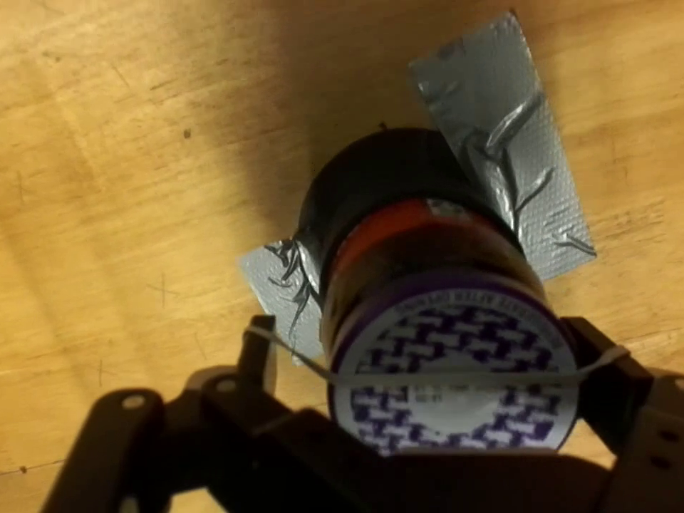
Do you think the point at (x=36, y=435) or the point at (x=441, y=95) is closer to the camera?
=> The point at (x=441, y=95).
Do you think the point at (x=559, y=151) or the point at (x=73, y=361) is closer to the camera?
=> The point at (x=559, y=151).
What's the as-the-crow-flies distance from the point at (x=117, y=45) to the point at (x=441, y=95)?
=> 14.4cm.
What distance separates the point at (x=446, y=58) from the camera?
=> 22.7cm.
Check: the point at (x=350, y=119) nearer than 40cm to camera? Yes or no?
=> Yes.
